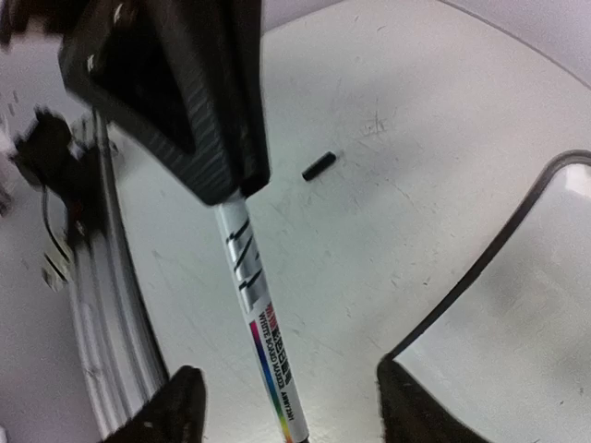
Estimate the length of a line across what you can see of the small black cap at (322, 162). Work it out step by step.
Actual size ≈ 4.6 cm
Endpoints: (303, 179), (334, 154)
Size in pixels = √((334 − 303)² + (179 − 154)²) = 40 px
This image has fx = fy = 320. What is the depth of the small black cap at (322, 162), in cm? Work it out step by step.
Depth = focal length × actual size / size in pixels = 320 × 4.6 / 40 = 36.8 cm
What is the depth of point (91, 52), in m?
0.077
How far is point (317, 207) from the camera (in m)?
0.330
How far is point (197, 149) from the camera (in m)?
0.082
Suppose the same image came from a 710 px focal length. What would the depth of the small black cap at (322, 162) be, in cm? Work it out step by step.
Depth = focal length × actual size / size in pixels = 710 × 4.6 / 40 = 81.6 cm
